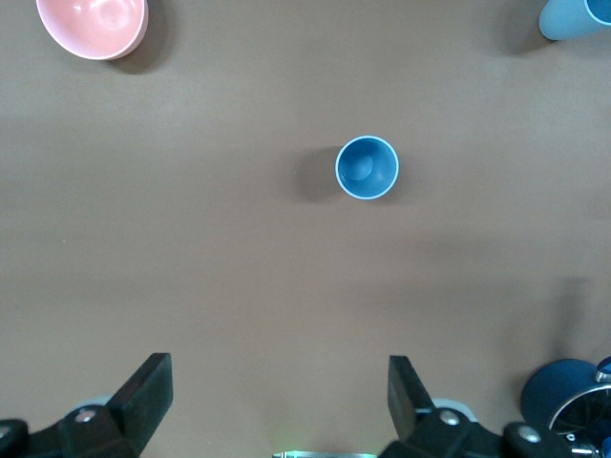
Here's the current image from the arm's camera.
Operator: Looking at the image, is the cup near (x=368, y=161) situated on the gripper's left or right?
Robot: right
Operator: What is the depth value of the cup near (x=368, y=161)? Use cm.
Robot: ~54.8 centimetres
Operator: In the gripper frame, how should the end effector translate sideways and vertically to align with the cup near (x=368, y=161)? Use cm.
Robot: right by 10.4 centimetres; up by 11.6 centimetres
